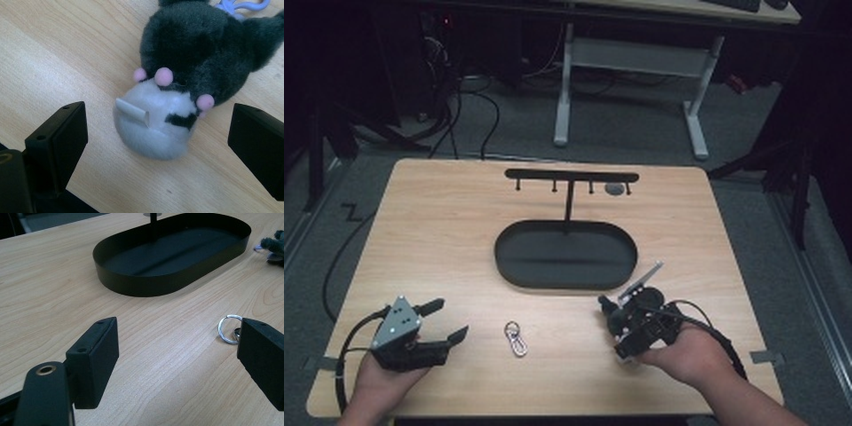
### Taking depth into account, what's the distance between the spot at (252,353) and the spot at (77,237)? Use a full sentence.
The direct distance between the spot at (252,353) and the spot at (77,237) works out to 41.4 cm.

### Compute the depth of the spot at (219,225) in camera coordinates. Use a full sentence.
The estimated depth of the spot at (219,225) from the camera is 39.0 cm.

### Q: distance between the spot at (164,318) and the spot at (219,225)? Use a full sentence.
The distance separating the spot at (164,318) and the spot at (219,225) is roughly 29.7 cm.

